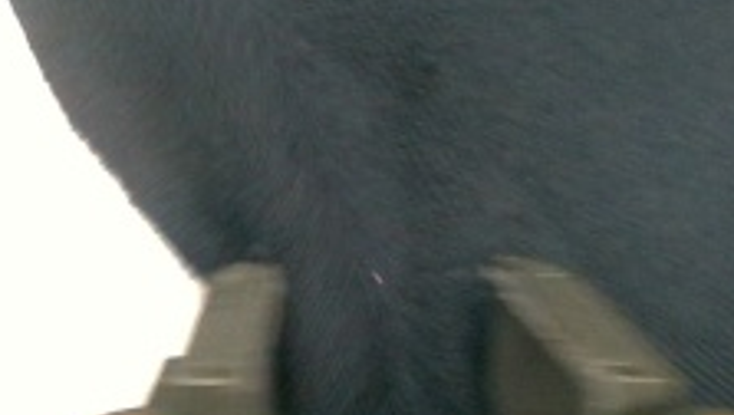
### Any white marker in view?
no

### Point to the dark knit, then give the depth in cm.
(607, 83), 12.6 cm

### the depth at point (396, 70)? Answer in a sentence.
Point (396, 70) lies at roughly 11.8 cm from the camera.

### In three-dimensional space, how far apart are point (195, 80) and point (452, 199)? Answer in a sentence.
As the crow flies, point (195, 80) to point (452, 199) is 4.3 cm.

